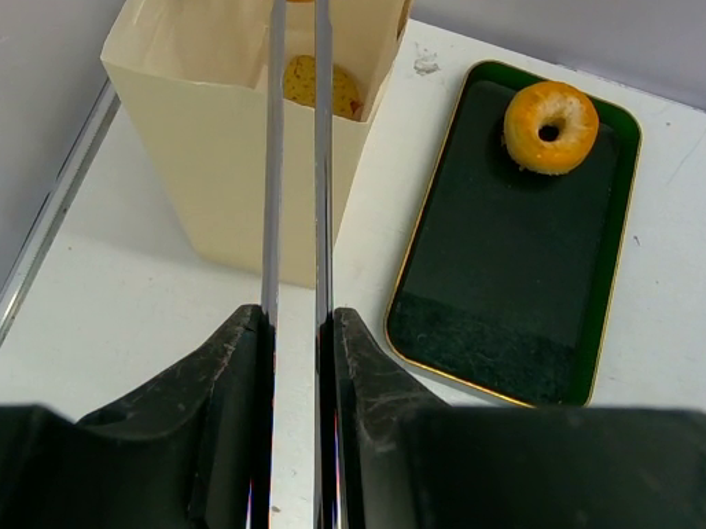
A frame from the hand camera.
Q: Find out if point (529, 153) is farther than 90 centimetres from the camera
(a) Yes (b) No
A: b
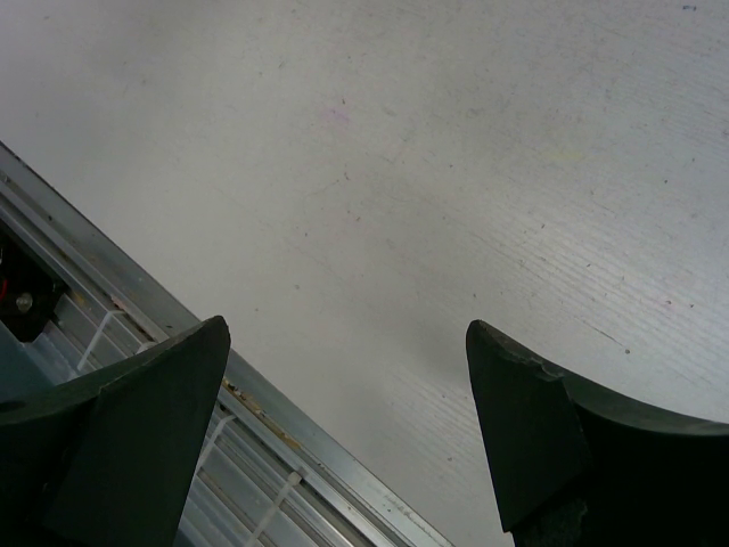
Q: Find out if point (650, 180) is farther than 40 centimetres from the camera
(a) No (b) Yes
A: a
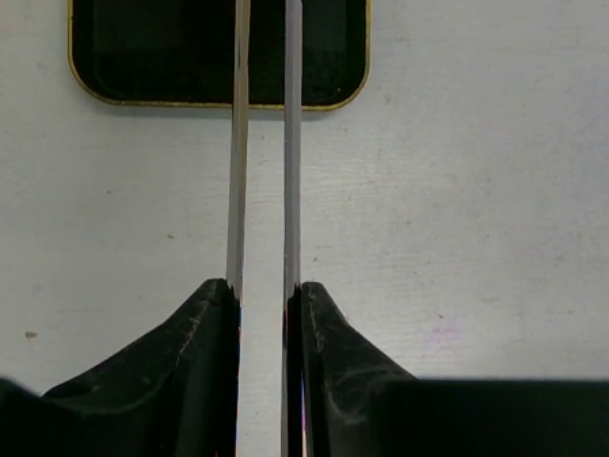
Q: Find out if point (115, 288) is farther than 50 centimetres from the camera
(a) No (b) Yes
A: a
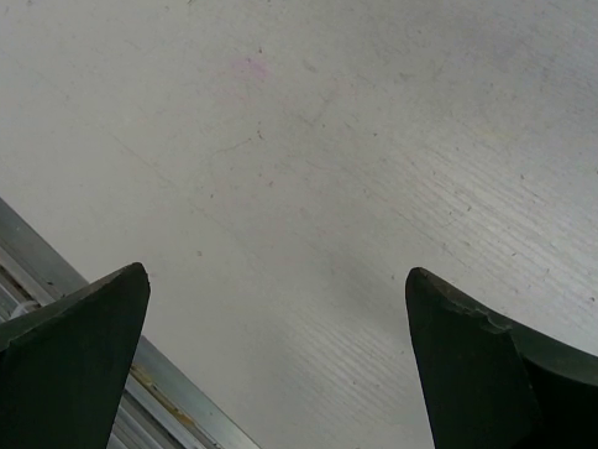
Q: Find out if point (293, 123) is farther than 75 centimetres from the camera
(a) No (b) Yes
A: a
